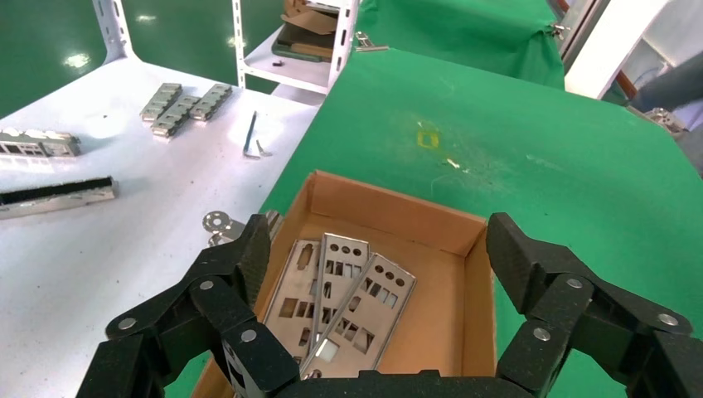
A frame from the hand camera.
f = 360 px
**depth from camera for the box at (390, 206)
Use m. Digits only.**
0.353

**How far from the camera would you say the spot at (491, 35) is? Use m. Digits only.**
1.111

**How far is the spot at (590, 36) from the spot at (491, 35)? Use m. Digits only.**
0.705

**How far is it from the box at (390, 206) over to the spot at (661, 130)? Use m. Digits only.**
0.619

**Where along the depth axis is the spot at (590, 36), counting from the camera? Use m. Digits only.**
1.493

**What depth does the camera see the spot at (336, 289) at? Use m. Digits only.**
0.301

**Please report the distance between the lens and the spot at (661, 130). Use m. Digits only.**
0.650

